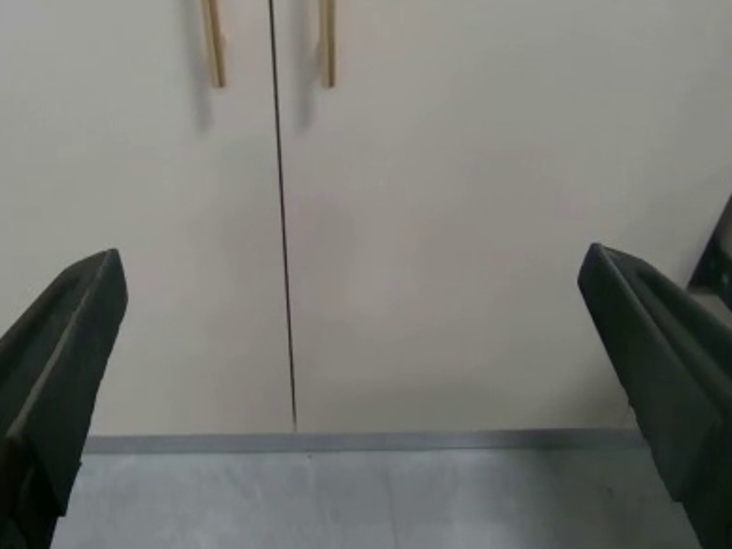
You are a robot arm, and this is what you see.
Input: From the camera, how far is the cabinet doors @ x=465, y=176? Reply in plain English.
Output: From where the picture was taken, the cabinet doors @ x=465, y=176 is about 21.5 in away.
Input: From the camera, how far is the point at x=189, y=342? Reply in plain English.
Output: From where the picture was taken, the point at x=189, y=342 is about 25.2 in away.
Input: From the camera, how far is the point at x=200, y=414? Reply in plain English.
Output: From where the picture was taken, the point at x=200, y=414 is about 28.3 in away.
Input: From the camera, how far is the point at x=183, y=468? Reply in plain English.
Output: From where the picture was taken, the point at x=183, y=468 is about 32.7 in away.
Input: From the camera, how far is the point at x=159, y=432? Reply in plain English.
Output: From where the picture was taken, the point at x=159, y=432 is about 28.8 in away.
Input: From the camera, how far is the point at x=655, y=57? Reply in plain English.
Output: From where the picture was taken, the point at x=655, y=57 is about 19.5 in away.
